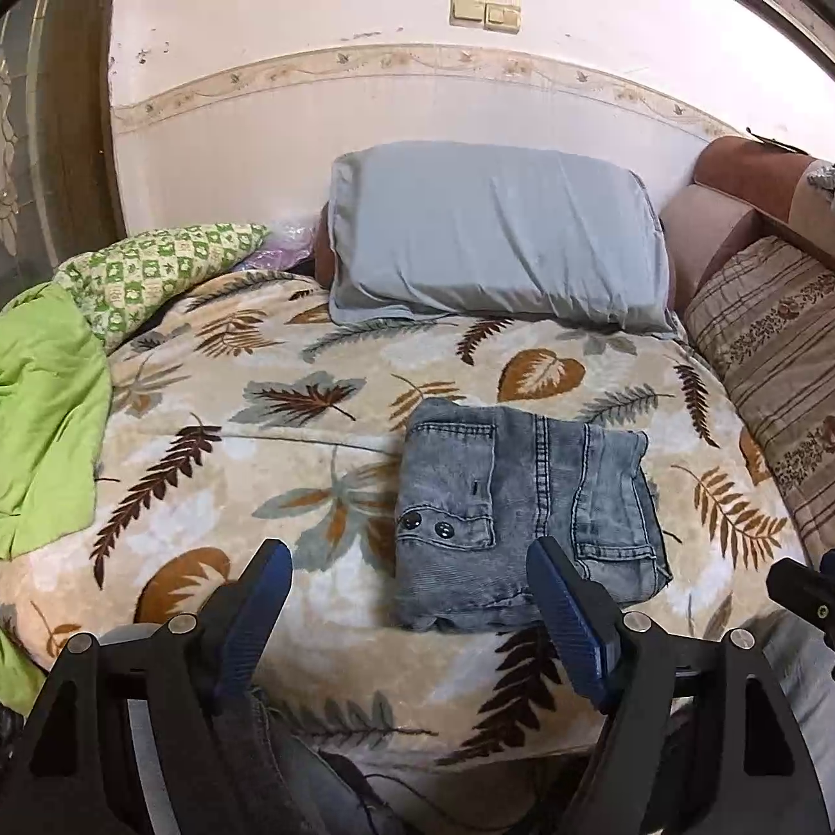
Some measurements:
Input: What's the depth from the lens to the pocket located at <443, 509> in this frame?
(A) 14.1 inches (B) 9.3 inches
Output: (A)
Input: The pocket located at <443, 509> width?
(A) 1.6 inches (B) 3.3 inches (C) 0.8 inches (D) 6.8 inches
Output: (B)
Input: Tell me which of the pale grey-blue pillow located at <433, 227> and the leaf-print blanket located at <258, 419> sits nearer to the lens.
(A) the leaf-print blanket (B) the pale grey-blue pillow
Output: (A)
